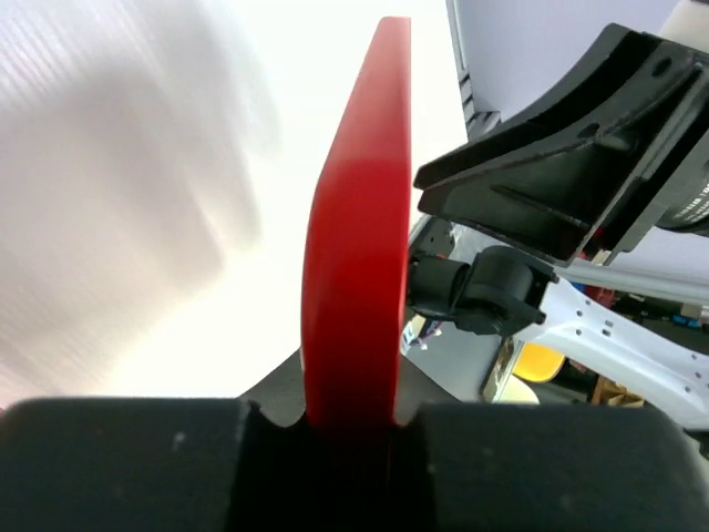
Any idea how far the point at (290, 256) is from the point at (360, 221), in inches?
Approx. 11.8 in.
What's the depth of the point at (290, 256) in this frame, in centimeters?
Approx. 35.4 cm.
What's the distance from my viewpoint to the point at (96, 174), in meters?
Approx. 0.226 m.
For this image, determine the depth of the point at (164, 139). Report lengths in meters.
Approx. 0.252 m.
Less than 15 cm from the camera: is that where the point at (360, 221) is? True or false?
True.
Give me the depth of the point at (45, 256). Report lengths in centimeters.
Approx. 21.4 cm.
